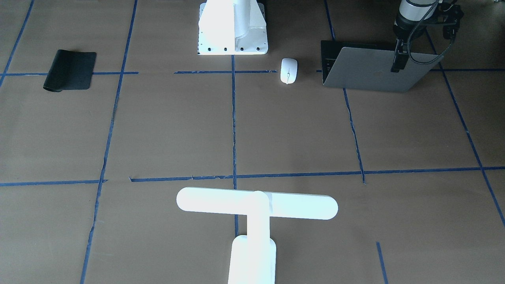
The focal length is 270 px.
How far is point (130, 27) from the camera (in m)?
1.067
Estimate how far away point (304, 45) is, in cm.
106.6
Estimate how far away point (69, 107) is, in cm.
91.1
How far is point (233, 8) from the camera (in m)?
0.916
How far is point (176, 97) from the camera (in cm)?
94.3
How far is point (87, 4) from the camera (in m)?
1.105
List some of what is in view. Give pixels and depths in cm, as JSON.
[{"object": "black mouse pad", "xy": [83, 62], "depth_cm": 98.2}, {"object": "white computer mouse", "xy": [288, 75], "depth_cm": 97.2}, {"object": "white desk lamp", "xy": [253, 255], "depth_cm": 42.5}]
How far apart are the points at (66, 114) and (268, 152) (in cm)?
67.2
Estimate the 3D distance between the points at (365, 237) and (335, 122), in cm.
37.6
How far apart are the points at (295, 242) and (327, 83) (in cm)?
55.1
